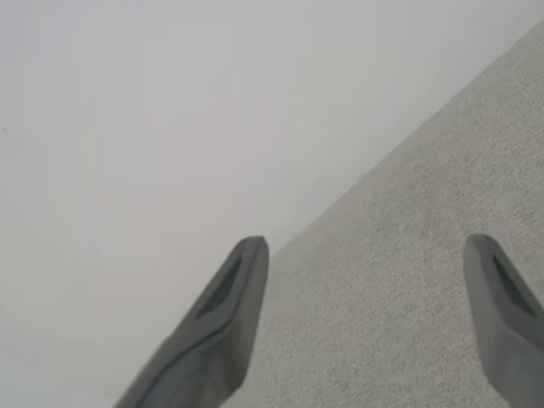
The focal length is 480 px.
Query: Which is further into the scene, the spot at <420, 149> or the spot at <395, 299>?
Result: Of the spot at <420, 149> and the spot at <395, 299>, the one sitting further away is the spot at <420, 149>.
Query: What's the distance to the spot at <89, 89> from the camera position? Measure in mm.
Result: Relative to the camera, the spot at <89, 89> sits at a depth of 629 mm.
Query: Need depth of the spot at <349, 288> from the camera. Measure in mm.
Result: The spot at <349, 288> lies at roughly 351 mm from the camera.
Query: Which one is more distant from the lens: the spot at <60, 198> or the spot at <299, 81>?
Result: Measured from the camera, the farther of the spot at <60, 198> and the spot at <299, 81> is the spot at <60, 198>.
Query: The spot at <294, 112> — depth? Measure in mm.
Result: The estimated depth of the spot at <294, 112> from the camera is 609 mm.
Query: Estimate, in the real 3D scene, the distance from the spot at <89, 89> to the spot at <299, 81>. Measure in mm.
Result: The distance separating the spot at <89, 89> and the spot at <299, 81> is roughly 259 mm.
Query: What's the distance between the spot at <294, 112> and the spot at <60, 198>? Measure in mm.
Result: A string stretched from the spot at <294, 112> to the spot at <60, 198> would measure 366 mm.
